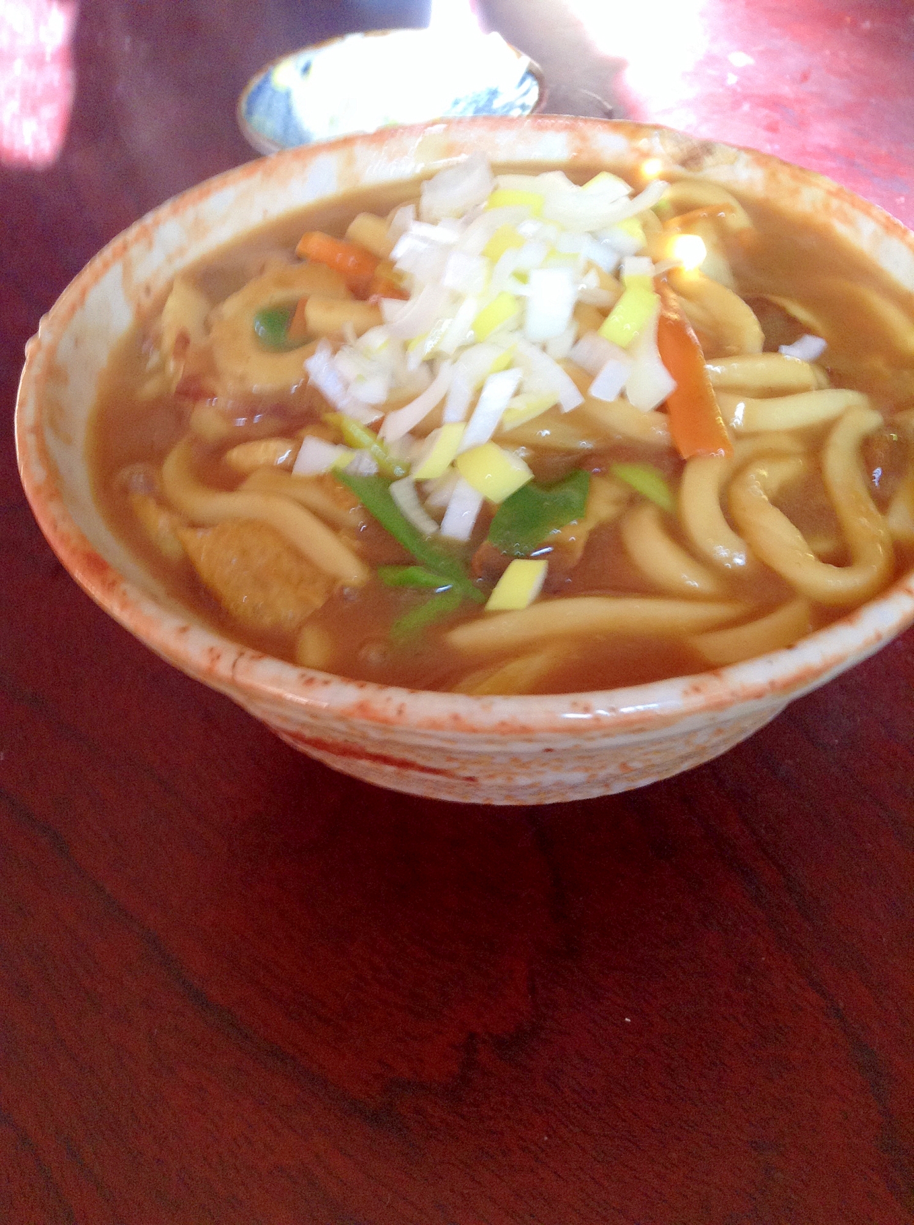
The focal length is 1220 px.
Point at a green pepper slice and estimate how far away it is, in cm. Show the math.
Location: (409, 533)
Edge pixels: (336, 469), (484, 603)
Span in the image = sqrt((484 - 336)^2 + (603 - 469)^2) = 200 px
Actual span ≈ 4.1 cm
Depth = focal length * actual span / span in the image = 1220 * 4.1 / 200 = 25.0 cm
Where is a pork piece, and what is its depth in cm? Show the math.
Location: (256, 574)
Edge pixels: (179, 528), (314, 610)
Span in the image = sqrt((314 - 179)^2 + (610 - 528)^2) = 158 px
Actual span ≈ 3.1 cm
Depth = focal length * actual span / span in the image = 1220 * 3.1 / 158 = 23.9 cm
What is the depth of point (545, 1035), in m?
0.219
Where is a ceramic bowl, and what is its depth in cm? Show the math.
Location: (371, 86)
Edge pixels: (239, 105), (538, 66)
Span in the image = sqrt((538 - 239)^2 + (105 - 66)^2) = 302 px
Actual span ≈ 10.6 cm
Depth = focal length * actual span / span in the image = 1220 * 10.6 / 302 = 42.8 cm
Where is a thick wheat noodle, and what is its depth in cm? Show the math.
Location: (592, 620)
Edge pixels: (445, 637), (746, 607)
Span in the image = sqrt((746 - 445)^2 + (637 - 607)^2) = 302 px
Actual span ≈ 5.7 cm
Depth = focal length * actual span / span in the image = 1220 * 5.7 / 302 = 23.0 cm
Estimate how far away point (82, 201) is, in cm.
42.4
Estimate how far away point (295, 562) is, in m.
0.242
